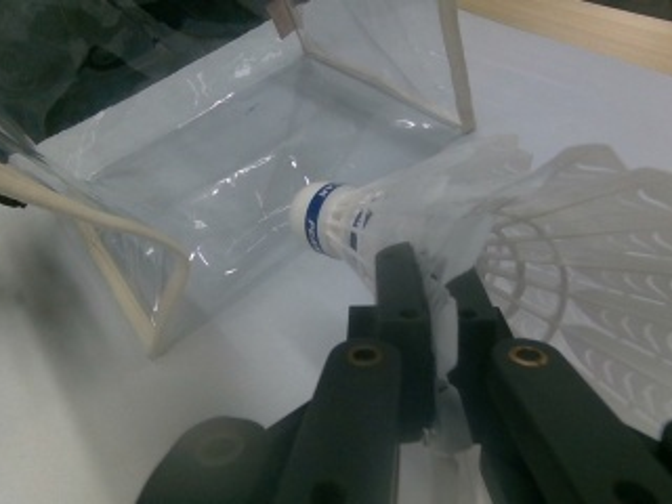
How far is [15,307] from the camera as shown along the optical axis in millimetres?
313

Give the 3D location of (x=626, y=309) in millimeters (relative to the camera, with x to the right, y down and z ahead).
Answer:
(98, 19, 145)

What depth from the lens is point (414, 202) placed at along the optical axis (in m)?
0.131

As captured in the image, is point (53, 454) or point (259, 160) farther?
point (259, 160)

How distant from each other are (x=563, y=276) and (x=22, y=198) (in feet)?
0.631

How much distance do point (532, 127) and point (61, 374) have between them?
1.059 ft

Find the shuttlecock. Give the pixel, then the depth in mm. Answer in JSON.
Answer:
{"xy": [427, 225], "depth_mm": 115}

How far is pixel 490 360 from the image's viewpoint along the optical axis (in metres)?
0.068

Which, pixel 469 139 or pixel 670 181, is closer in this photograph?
pixel 670 181

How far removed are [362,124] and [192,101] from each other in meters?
0.178

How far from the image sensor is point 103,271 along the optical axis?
0.305 metres

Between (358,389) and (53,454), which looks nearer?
(358,389)

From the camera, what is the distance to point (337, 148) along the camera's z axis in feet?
1.091

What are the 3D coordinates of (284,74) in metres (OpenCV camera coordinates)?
(-0.045, -0.160, 0.416)

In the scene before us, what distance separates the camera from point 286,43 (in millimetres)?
452

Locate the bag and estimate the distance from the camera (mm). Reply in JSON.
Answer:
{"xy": [248, 135], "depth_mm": 371}

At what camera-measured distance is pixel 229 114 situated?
39.7cm

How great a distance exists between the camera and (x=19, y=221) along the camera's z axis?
1.221 feet

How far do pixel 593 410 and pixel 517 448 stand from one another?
0.011m
